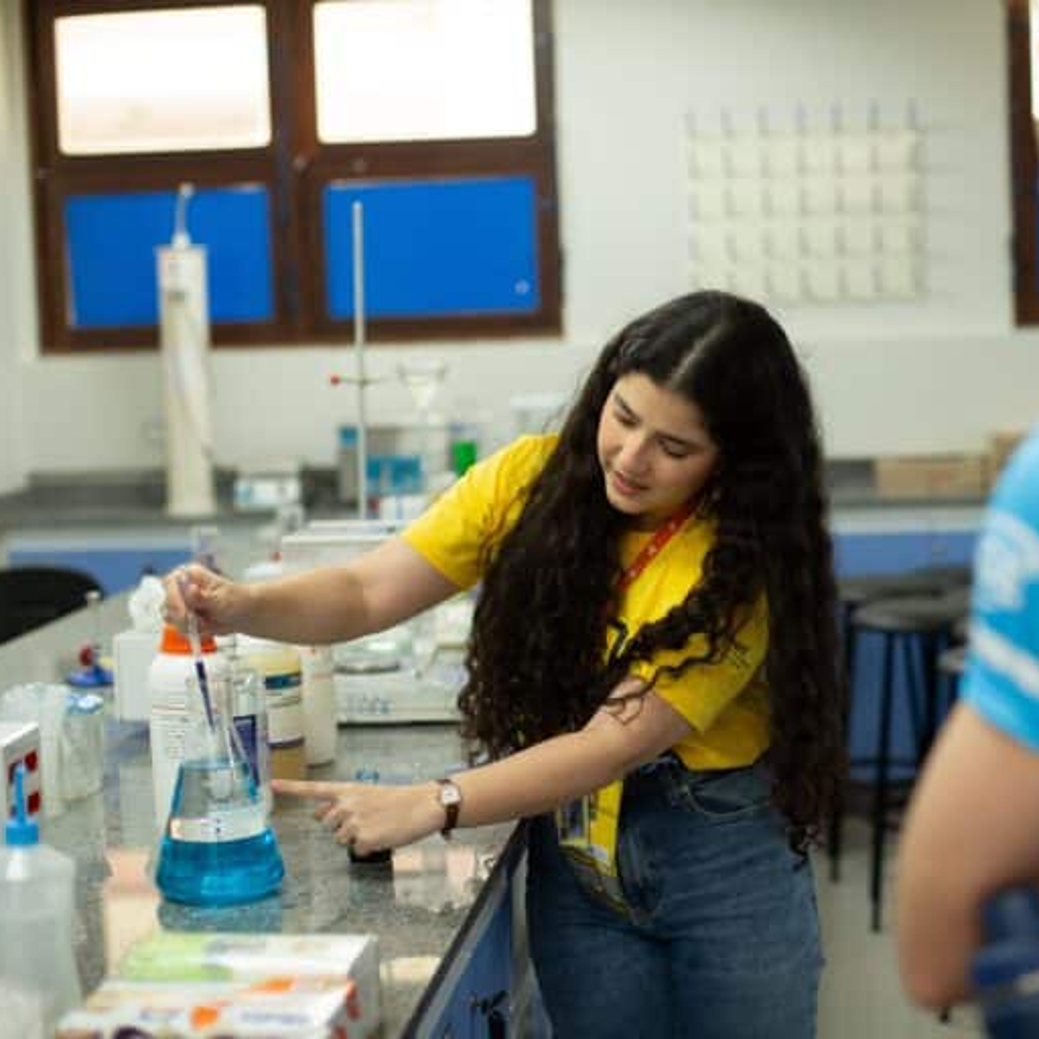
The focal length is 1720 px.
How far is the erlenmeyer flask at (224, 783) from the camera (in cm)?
167.7
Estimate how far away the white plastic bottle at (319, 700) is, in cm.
220.3
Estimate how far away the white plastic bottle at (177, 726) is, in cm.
188.5
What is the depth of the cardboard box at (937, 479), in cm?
497.7
